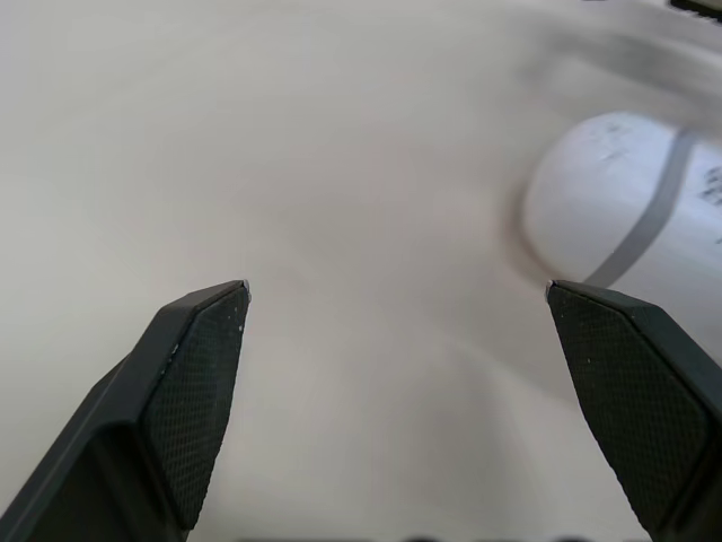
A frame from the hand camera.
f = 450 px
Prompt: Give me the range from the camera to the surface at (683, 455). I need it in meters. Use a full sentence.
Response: Seen from the camera, the surface at (683, 455) lies at a depth of 0.060m.

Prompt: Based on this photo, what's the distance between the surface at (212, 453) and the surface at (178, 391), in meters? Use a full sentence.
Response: Measured point to point, the surface at (212, 453) and the surface at (178, 391) are 0.014m apart.

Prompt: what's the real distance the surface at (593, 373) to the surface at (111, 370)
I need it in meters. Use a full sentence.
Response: The straight-line distance between the surface at (593, 373) and the surface at (111, 370) is 0.085m.

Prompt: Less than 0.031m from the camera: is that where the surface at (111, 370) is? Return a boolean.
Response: False

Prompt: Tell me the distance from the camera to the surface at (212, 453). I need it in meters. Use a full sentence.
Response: The surface at (212, 453) has a depth from the camera of 0.073m.

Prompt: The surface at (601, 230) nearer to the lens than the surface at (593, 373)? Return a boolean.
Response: False

